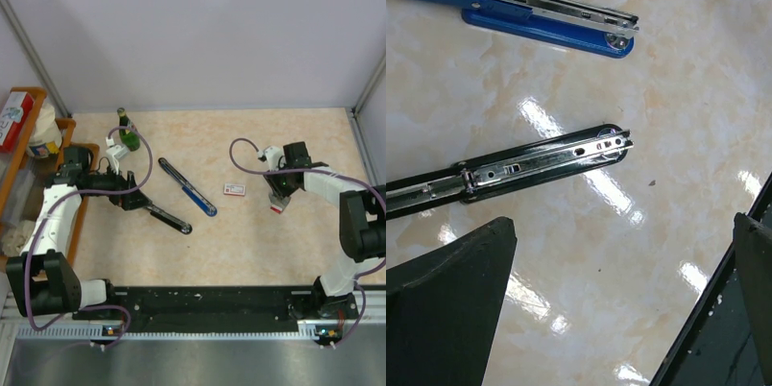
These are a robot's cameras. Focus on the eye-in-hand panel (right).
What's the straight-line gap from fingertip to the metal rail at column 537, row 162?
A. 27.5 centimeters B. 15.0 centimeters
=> B. 15.0 centimeters
